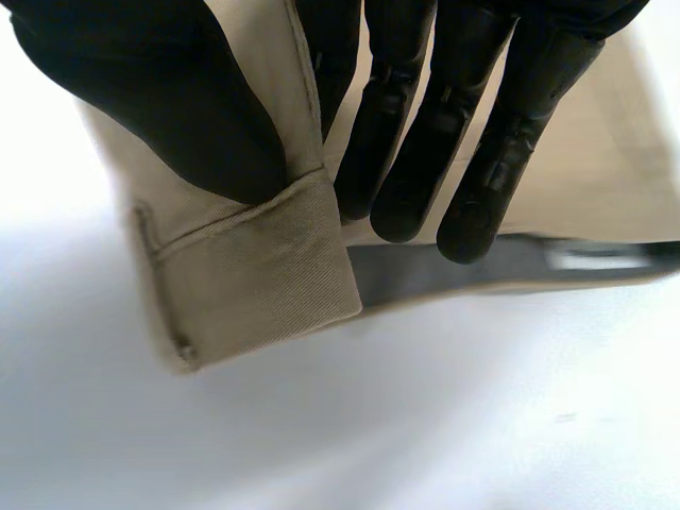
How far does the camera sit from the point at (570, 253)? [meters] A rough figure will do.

0.24 m

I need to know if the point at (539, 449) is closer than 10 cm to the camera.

No

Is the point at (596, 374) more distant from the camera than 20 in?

No

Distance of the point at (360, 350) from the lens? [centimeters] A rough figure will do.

18 cm

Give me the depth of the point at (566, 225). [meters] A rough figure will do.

0.24 m

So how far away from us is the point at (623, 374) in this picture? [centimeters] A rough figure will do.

23 cm

